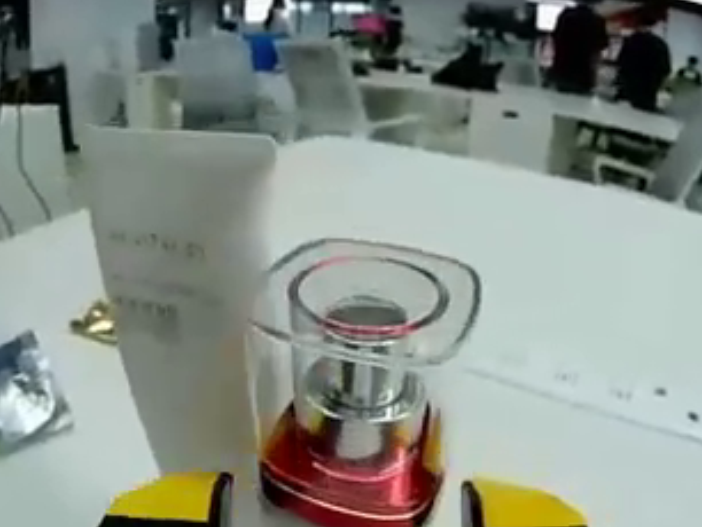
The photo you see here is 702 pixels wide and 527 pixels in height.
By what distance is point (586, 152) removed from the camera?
2.155 metres

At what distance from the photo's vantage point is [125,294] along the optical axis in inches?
4.54

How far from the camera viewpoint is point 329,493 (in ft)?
0.305

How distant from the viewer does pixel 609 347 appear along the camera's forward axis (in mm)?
348

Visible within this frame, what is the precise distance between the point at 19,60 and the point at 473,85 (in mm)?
3968

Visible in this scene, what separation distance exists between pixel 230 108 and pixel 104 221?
2.569m

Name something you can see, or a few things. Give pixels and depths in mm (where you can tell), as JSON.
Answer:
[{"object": "red band", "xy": [354, 496]}, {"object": "tall white tube", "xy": [184, 285], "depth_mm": 106}]

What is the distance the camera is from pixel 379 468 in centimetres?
9.2

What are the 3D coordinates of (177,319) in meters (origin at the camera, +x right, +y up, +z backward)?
(-0.041, -0.014, -0.111)

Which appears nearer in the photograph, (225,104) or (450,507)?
(450,507)

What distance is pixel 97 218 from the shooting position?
112mm

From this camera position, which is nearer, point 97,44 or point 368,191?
point 368,191

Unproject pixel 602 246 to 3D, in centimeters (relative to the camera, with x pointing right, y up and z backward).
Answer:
(30.6, 2.0, -53.7)

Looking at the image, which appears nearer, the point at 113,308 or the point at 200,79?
the point at 113,308

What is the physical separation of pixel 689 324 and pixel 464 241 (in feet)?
0.847

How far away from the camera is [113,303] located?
0.120m

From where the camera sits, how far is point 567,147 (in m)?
2.093

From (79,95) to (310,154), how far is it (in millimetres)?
3854
